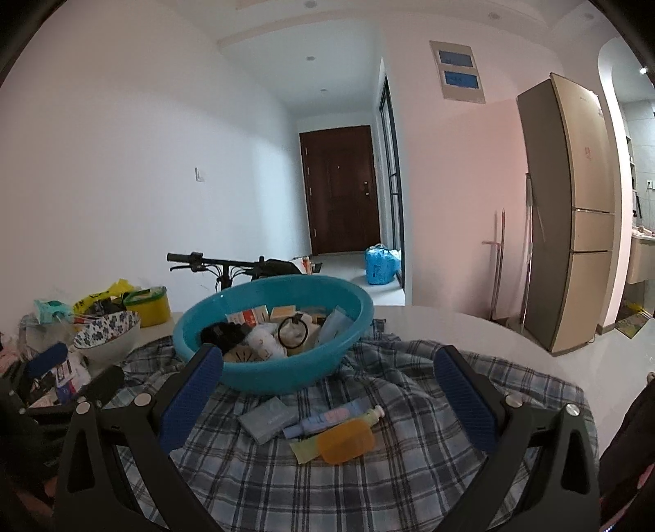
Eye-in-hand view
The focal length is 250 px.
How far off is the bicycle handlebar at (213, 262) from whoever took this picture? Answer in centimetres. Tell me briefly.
About 88.6 centimeters.

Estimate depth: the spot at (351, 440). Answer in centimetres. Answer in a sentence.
It's 22.9 centimeters away.

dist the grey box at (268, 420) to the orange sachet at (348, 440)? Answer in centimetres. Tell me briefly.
Looks like 10.4 centimeters.

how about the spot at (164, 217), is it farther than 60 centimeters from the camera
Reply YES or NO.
YES

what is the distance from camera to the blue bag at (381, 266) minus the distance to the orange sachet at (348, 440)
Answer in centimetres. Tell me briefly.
Around 253.2 centimeters, I think.

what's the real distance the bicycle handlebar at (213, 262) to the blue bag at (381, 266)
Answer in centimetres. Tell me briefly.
Close to 214.4 centimeters.

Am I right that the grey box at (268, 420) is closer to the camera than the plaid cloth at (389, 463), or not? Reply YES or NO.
NO

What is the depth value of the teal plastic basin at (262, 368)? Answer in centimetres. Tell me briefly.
Roughly 26.2 centimeters from the viewpoint.

